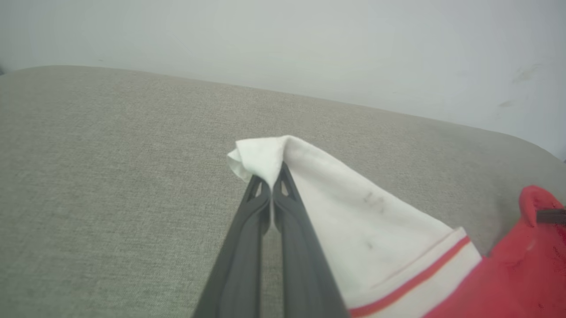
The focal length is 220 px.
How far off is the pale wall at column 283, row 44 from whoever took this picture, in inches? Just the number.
20.0
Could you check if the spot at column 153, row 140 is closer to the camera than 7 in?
no
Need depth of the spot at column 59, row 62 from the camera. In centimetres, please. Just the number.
52.1
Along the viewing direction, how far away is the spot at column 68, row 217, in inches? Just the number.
5.9
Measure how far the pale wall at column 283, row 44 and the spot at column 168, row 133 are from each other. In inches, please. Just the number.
14.8
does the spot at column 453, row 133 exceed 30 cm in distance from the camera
yes
